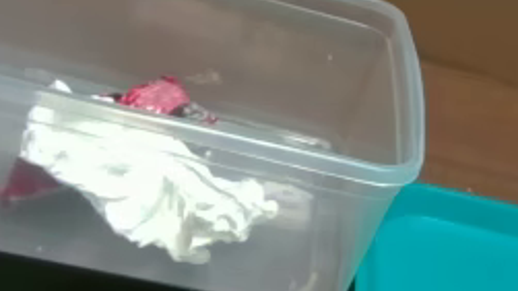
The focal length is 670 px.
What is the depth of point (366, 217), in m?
0.26
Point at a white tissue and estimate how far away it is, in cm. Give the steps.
Pixel: (178, 209)
Edge pixels: (29, 124), (246, 238)
Size in the image = sqrt((246 - 29)^2 + (238 - 124)^2) = 245 px
True size ≈ 9.3 cm
Depth = focal length * true size / size in the image = 670 * 9.3 / 245 = 25.4 cm
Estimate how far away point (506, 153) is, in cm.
51.3
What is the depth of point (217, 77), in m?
0.42
